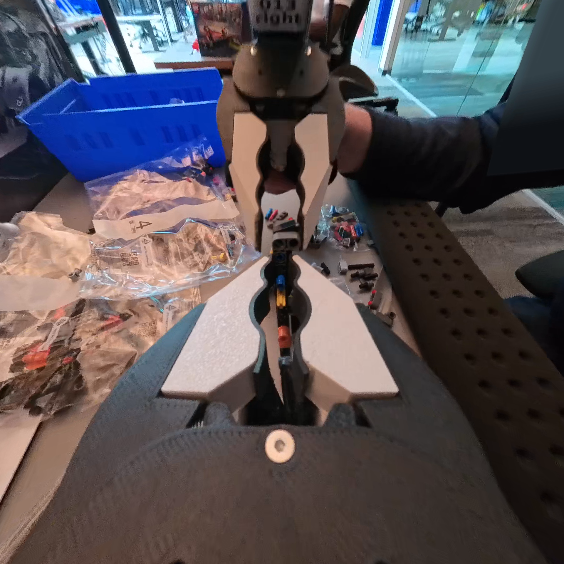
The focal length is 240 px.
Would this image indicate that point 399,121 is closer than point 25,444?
No

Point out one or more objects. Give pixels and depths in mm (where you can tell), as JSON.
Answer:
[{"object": "clear parts bag", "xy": [164, 219]}, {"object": "slim lego assembly", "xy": [282, 305], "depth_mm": 129}]

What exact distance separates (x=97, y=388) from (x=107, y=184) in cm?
30.1

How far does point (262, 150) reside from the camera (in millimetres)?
175

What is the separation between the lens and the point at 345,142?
0.937 feet

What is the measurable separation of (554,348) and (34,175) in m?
0.778

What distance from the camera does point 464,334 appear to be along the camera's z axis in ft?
0.687

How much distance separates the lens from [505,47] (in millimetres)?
3002

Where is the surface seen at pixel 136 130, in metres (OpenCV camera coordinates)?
(-0.225, -0.234, 0.365)

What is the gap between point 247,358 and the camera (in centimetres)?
7.2

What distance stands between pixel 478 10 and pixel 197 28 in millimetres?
4213

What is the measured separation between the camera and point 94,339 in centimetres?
21.6

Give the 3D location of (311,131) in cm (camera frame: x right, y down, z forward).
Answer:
(2.2, -11.1, 17.4)

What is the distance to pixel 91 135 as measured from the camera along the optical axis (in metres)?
0.360

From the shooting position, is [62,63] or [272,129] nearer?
[272,129]

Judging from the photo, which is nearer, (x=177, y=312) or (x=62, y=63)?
(x=177, y=312)

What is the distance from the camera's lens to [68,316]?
0.760 ft

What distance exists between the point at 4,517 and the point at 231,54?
175.3 centimetres
